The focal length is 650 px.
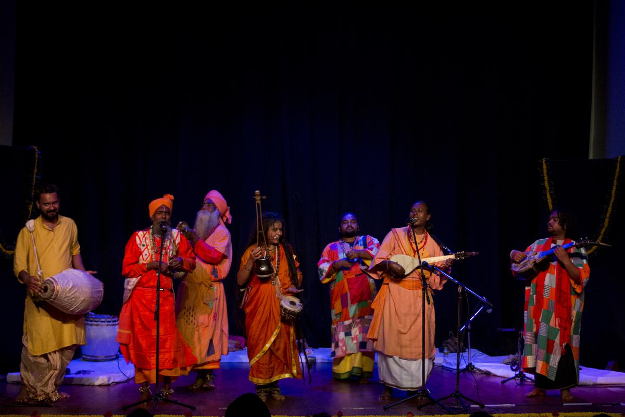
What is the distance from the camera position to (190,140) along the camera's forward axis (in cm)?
942

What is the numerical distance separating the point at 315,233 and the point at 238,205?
120 cm

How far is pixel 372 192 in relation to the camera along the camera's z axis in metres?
9.58

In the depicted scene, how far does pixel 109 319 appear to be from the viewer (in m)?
8.27

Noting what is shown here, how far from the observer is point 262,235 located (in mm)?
6371

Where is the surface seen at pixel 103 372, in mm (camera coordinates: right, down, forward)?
(-2450, 1924, 7578)

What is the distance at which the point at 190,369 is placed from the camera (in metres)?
6.64

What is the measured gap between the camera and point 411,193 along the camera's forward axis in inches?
379

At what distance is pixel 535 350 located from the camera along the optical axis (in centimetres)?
679

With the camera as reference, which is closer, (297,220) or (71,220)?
(71,220)

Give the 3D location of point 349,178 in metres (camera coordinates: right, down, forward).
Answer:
(0.55, -0.45, 9.62)

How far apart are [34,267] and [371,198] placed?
491 cm

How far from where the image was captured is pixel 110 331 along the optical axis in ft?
27.0

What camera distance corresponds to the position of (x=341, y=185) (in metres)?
9.62

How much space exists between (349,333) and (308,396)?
1.08 m

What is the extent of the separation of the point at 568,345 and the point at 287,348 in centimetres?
290

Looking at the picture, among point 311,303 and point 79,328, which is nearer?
point 79,328

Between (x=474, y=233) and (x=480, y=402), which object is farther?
(x=474, y=233)

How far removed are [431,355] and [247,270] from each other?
203 cm

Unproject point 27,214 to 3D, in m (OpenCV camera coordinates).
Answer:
(-3.43, 0.07, 7.78)

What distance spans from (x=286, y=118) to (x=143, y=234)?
12.2 ft
